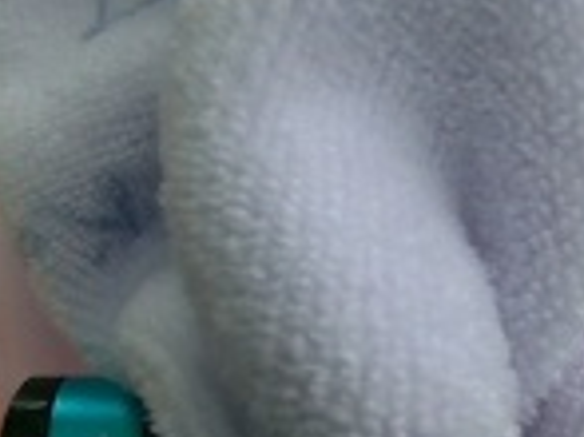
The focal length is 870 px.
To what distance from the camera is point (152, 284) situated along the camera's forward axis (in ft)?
0.270

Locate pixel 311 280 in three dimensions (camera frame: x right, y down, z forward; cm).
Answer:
(0.2, 0.5, 6.6)

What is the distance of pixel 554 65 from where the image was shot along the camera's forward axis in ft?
0.233

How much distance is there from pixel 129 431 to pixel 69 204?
0.90 inches

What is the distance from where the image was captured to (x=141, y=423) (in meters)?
0.079

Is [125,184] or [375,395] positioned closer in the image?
[375,395]

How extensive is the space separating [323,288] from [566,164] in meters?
0.023

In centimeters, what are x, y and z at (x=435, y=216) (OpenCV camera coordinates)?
(1.2, 0.0, 7.2)

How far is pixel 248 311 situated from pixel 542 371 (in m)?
0.027

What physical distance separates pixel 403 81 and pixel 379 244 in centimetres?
1.4

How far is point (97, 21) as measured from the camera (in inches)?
3.49

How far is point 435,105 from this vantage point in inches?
2.88

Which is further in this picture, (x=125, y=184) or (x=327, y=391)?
(x=125, y=184)

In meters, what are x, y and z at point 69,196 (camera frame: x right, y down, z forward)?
(-0.022, -0.002, 0.085)

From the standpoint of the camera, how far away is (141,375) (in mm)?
79

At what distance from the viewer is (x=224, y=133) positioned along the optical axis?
71 mm

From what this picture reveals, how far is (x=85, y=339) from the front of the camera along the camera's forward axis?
0.283ft

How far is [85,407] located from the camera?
0.264 ft
